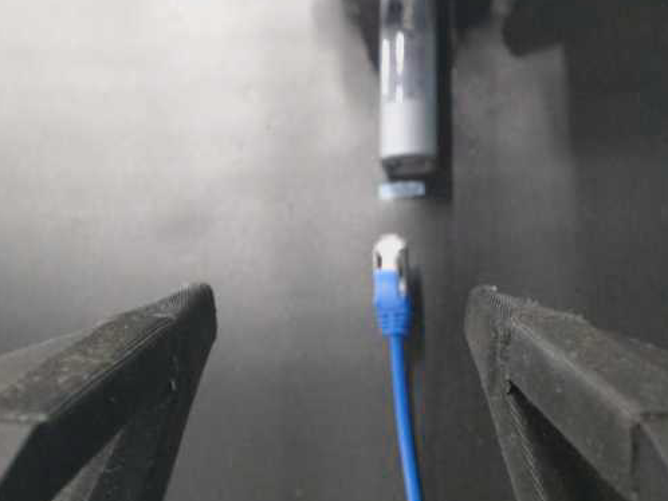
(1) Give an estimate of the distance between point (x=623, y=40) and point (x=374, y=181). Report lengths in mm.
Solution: 113 mm
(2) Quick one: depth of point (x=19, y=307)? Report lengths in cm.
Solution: 34.6 cm
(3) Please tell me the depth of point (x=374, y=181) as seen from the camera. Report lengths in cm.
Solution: 34.2 cm
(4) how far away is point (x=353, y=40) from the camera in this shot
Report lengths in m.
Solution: 0.365 m
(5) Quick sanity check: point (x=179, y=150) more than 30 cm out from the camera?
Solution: yes
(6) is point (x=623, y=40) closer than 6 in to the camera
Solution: no
